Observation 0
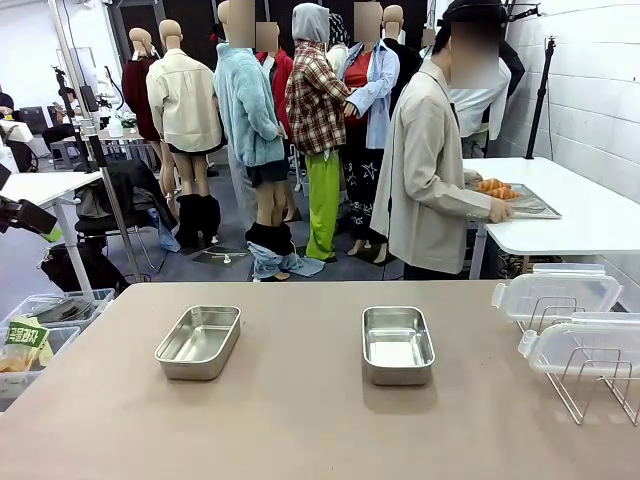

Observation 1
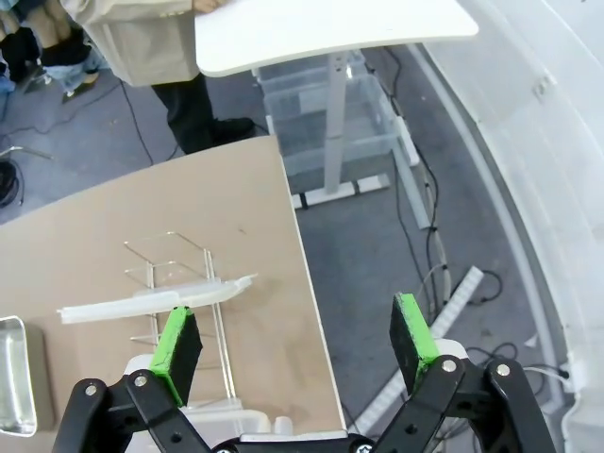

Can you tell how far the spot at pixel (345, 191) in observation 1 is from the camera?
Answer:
56.3 in
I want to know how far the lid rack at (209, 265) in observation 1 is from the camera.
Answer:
17.1 in
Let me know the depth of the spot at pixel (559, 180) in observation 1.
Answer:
38.6 in
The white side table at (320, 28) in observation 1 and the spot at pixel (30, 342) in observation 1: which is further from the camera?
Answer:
the white side table at (320, 28) in observation 1
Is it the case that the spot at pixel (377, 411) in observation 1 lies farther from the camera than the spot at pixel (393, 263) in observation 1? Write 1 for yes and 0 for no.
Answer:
0
